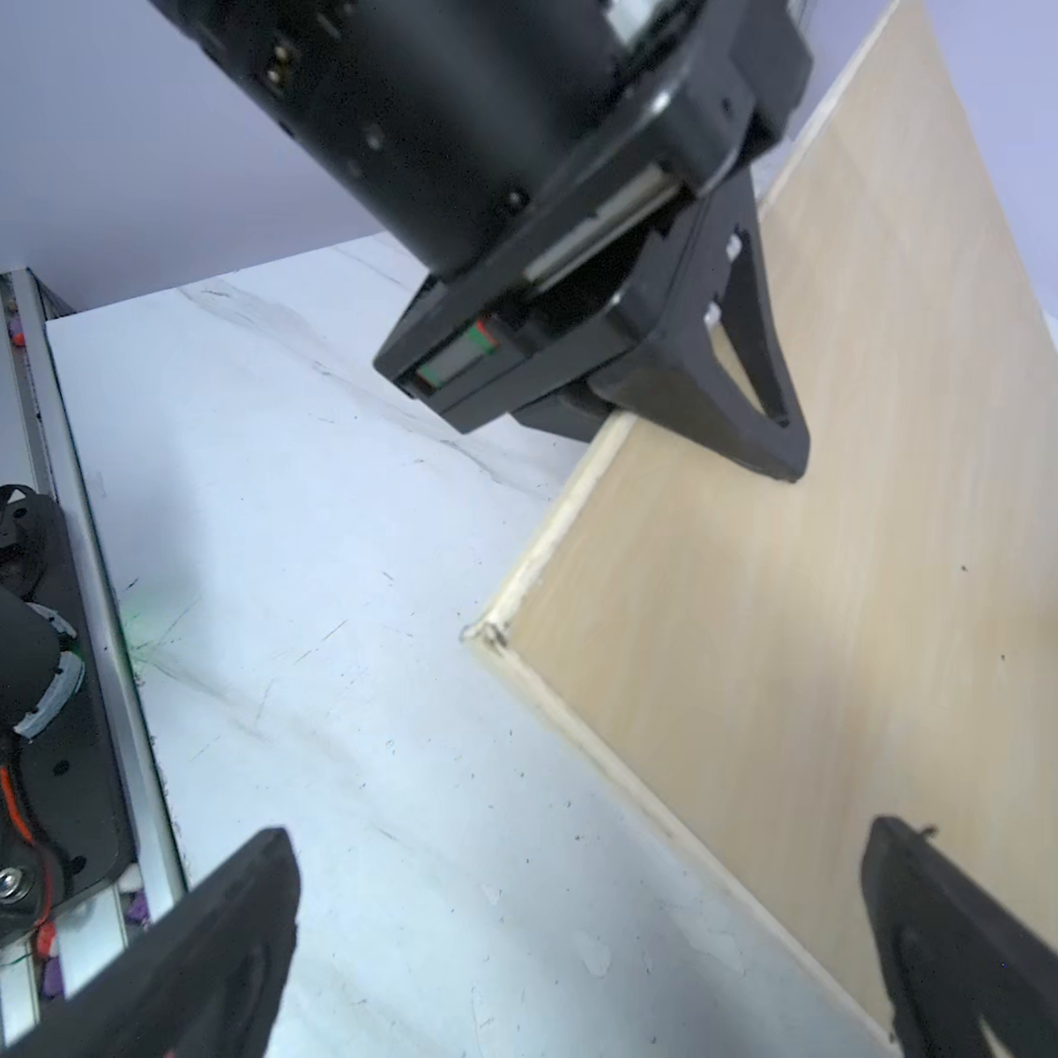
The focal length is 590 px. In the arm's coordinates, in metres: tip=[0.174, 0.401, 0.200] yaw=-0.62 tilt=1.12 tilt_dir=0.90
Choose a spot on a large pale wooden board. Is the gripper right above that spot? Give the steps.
Large pale wooden board: at (837, 597)
Going straight down, the gripper lands at: (533, 948)
Offset right in the image ≈ 0.078 m
Offset up in the image ≈ 0.071 m
Image right, in the arm's axes = (cos(yaw), sin(yaw)) = (cos(-0.62), sin(-0.62)) = (0.814, -0.581)
Image up, in the arm's axes = (-sin(yaw), cos(yaw)) = (0.581, 0.814)
Move = offset right × image right + offset up × image up = 0.078 × (0.814, -0.581) + 0.071 × (0.581, 0.814) = (0.105, 0.012) m
Goal = tip + move = (0.174, 0.401) + (0.105, 0.012) = (0.279, 0.413) m
Distance to move = √(0.105² + 0.012²) = 0.106 m
Lined up (within 0.02 m)? 0.106 ≥ 0.02, so no
